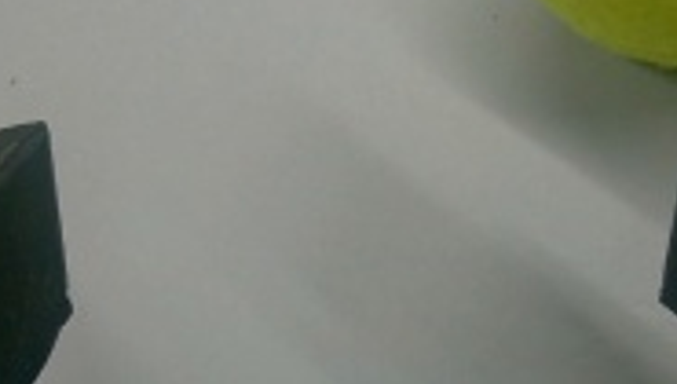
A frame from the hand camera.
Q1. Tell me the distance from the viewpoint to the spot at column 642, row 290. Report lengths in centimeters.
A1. ~12.4 cm

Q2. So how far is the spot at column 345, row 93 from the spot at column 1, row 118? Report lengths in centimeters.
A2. ~8.1 cm

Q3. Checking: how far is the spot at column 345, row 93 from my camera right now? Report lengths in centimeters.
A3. ~15.6 cm

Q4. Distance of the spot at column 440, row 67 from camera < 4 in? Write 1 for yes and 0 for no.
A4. 0

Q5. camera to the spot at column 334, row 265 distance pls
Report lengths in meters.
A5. ~0.139 m

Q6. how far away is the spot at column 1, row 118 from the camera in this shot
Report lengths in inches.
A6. ~7.0 in

